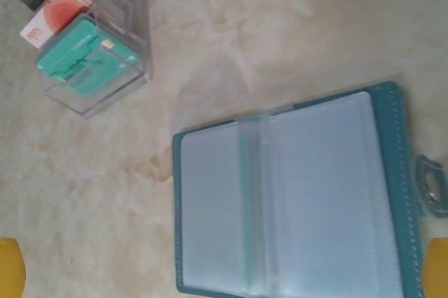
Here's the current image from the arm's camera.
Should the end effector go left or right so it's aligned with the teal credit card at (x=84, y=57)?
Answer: From what I can see, left.
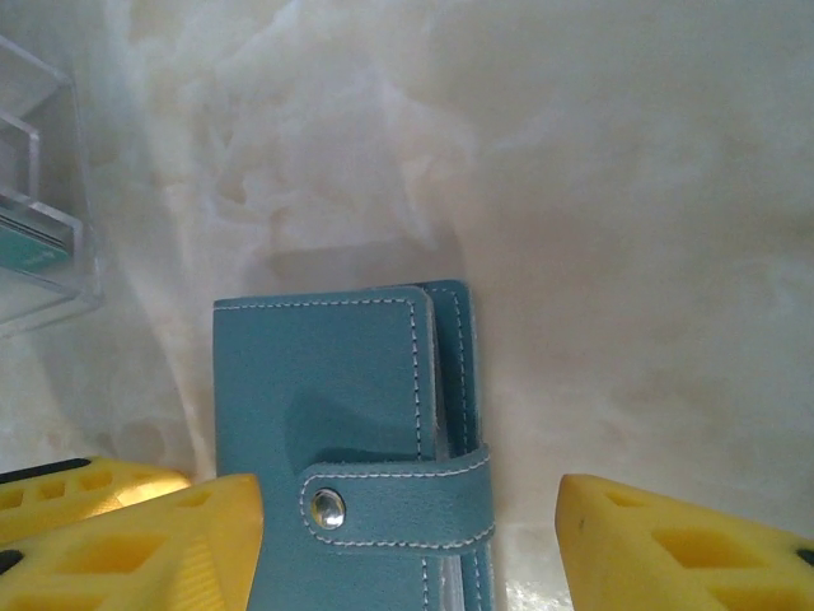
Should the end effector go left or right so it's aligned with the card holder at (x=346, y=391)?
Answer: From what I can see, left.
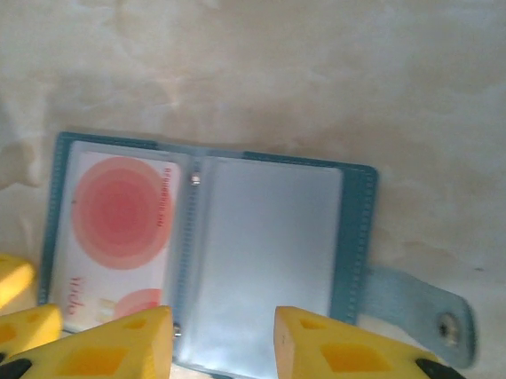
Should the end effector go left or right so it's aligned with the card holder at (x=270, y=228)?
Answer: From what I can see, right.
